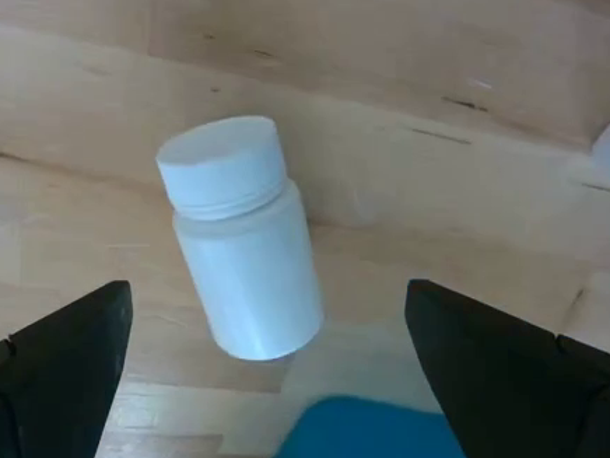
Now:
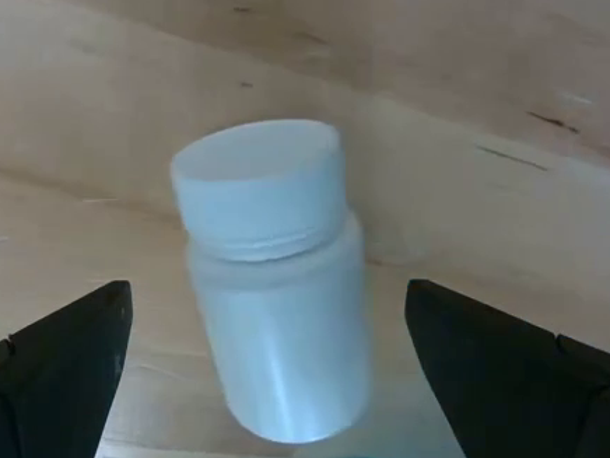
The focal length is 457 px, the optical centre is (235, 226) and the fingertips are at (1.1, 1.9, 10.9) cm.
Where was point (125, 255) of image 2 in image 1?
[132, 225]
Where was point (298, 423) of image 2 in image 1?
[265, 344]
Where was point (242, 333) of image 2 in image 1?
[216, 274]
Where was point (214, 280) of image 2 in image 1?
[192, 236]
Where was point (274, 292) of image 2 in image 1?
[234, 241]
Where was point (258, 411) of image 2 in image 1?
[232, 334]
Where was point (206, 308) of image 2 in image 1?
[189, 259]
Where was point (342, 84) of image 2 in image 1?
[290, 86]
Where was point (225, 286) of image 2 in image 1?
[200, 239]
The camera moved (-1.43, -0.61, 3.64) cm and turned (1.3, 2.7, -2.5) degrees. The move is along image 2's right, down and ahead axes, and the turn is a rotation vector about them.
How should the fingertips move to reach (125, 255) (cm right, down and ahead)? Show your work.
Match in image 1: (132, 225)
Lens distortion: small
Corrected for the turn = (132, 225) rotated by (-1.3, -2.7, 2.5) degrees = (109, 230)
Parallax in y = 230 − 255 = -25 px
Pixels from centre = 230 − 226 = 4 px
Depth = (focal length × move down − pixels from centre × move ahead) / parallax = (457 × (-0.61) − 4 × 3.64) / (-25) = (-278.77 − 14.56) / (-25) = -293.33 / (-25) = 11.7 cm
Right of the camera = (x − centre x) × depth / focal length = (125 − 235) × 11.7 / 457 = -2.8 cm
Down from the camera = (y − centre y) × depth / focal length = (255 − 226) × 11.7 / 457 = 0.7 cm
From the fingertips = (right, down, depth) − fingertips = (-2.8, 0.7, 11.7) − (1.1, 1.9, 10.9) = (-3.9, -1.2, 0.8) cm
Between the fingers? maybe
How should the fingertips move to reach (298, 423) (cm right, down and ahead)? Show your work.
Match in image 1: (265, 344)
Lens distortion: small
Corrected for the turn = (265, 344) rotated by (-1.3, -2.7, 2.5) degrees = (238, 356)
Parallax in y = 356 − 423 = -67 px
Pixels from centre = 356 − 226 = 130 px
Depth = (focal length × move down − pixels from centre × move ahead) / parallax = (457 × (-0.61) − 130 × 3.64) / (-67) = (-278.77 − 473.2) / (-67) = -751.97 / (-67) = 11.2 cm
Right of the camera = (x − centre x) × depth / focal length = (298 − 235) × 11.2 / 457 = 1.5 cm
Down from the camera = (y − centre y) × depth / focal length = (423 − 226) × 11.2 / 457 = 4.8 cm
From the fingertips = (right, down, depth) − fingertips = (1.5, 4.8, 11.2) − (1.1, 1.9, 10.9) = (0.4, 2.9, 0.3) cm
Between the fingers? no
